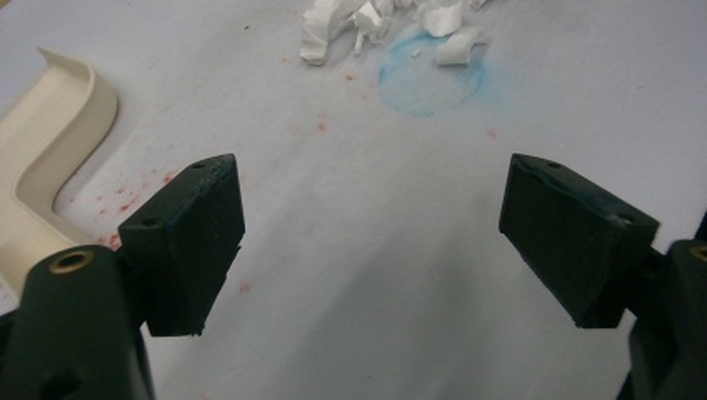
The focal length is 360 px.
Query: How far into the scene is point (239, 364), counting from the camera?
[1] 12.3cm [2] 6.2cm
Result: 1
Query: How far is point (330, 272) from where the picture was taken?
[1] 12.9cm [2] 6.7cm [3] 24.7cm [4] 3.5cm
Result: 1
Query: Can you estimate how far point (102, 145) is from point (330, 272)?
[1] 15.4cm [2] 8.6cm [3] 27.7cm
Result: 1
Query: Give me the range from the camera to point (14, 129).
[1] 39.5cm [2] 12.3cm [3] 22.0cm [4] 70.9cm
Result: 3
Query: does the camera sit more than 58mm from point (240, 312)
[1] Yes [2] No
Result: 1
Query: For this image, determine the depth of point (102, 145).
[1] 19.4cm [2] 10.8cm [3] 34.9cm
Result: 1
